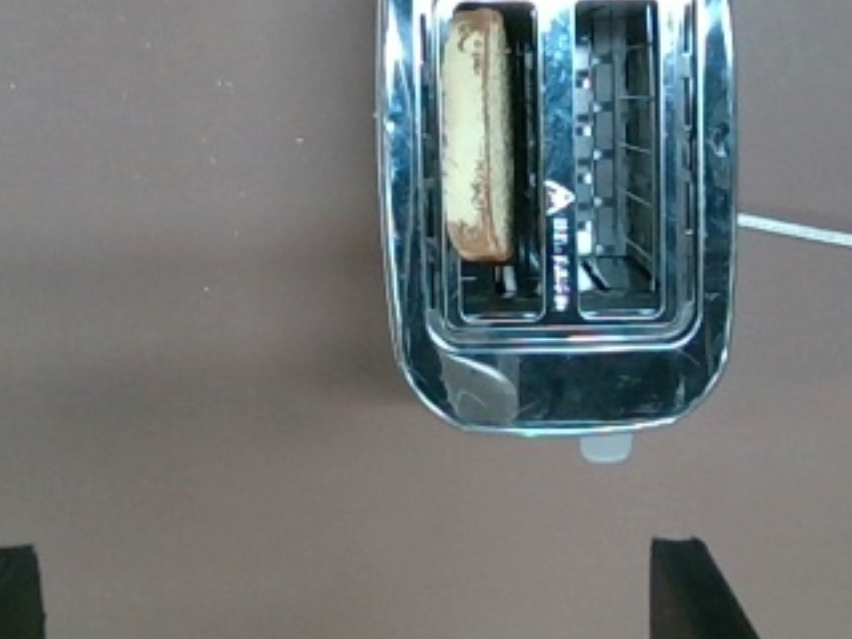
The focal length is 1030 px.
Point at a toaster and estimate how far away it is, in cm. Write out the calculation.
Location: (555, 94)
Endpoints: (379, 161), (733, 161)
Size in pixels = 733 - 379 = 354 px
True size ≈ 15.4 cm
Distance = focal length · true size / size in pixels = 1030 · 15.4 / 354 = 44.8 cm
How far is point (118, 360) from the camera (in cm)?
65.0
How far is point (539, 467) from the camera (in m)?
0.646
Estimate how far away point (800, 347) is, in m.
0.632
